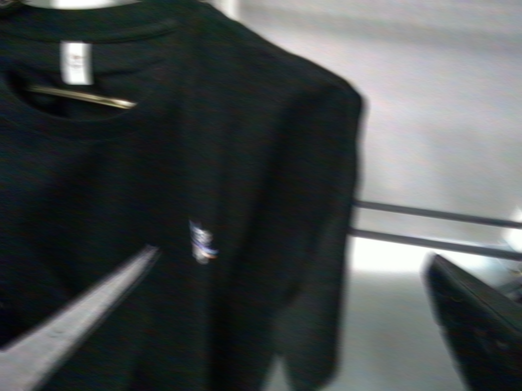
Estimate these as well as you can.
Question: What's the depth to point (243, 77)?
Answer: 23.4 centimeters

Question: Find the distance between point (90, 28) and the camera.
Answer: 23.8 centimeters

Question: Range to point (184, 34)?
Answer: 22.7 centimeters

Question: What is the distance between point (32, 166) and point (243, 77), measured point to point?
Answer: 17.2 centimeters

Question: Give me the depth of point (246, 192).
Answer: 25.8 centimeters

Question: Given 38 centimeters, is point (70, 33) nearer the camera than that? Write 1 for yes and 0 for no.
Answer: 1

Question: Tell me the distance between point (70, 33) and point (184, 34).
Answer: 8.8 centimeters

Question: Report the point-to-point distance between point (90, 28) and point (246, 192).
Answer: 16.7 centimeters

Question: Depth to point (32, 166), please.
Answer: 24.4 centimeters

